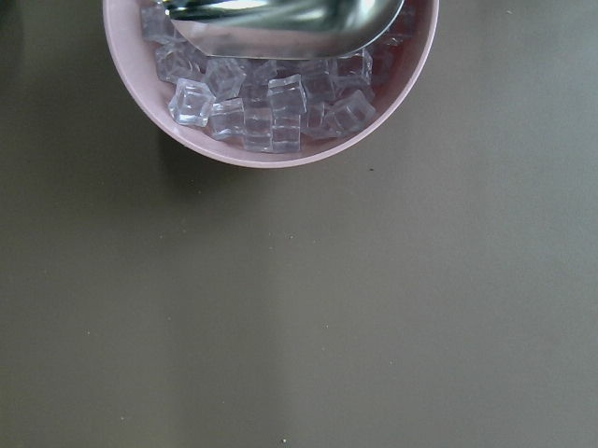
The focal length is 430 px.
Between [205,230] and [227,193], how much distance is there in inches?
1.39

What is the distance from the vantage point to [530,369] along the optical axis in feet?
1.139

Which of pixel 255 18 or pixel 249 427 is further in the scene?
pixel 249 427

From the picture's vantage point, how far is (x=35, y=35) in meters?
0.358

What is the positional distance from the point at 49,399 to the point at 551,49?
503 millimetres

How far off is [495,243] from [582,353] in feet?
0.370

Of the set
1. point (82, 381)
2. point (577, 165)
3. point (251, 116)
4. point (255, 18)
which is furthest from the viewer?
point (82, 381)

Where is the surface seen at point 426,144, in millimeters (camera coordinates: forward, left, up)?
(346, -101, 63)

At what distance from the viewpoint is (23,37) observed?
1.176ft

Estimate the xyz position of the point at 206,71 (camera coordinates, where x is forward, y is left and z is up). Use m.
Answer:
(0.292, 0.064, 0.102)

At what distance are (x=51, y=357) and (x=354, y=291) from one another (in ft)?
0.858

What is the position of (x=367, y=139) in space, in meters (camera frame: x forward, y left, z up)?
(0.348, -0.054, 0.067)

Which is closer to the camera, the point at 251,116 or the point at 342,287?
the point at 251,116

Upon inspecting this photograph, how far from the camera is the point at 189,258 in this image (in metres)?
0.357

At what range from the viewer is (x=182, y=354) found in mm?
360

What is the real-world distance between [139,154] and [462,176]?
26.3 cm

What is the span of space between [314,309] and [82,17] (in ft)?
1.010

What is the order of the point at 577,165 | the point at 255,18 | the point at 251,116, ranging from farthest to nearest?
the point at 577,165 > the point at 251,116 > the point at 255,18

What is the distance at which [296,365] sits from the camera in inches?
14.02

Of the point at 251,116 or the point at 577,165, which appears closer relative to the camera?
the point at 251,116

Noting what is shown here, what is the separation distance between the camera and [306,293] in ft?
1.161

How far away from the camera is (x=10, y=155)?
0.362 m

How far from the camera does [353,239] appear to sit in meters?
0.351
